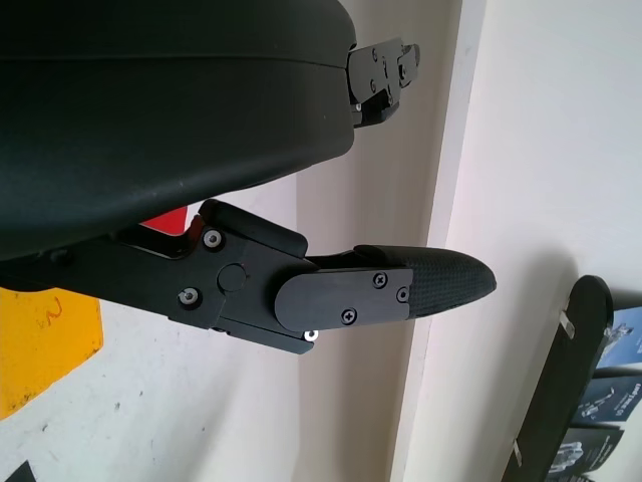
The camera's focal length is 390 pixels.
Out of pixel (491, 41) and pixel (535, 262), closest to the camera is pixel (491, 41).
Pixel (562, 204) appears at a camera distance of 47.9 cm.
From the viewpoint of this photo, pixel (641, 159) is 45.3 cm away.
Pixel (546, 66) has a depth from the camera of 43.1 cm.
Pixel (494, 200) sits 48.6 cm from the camera.
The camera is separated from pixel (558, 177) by 46.5 cm.
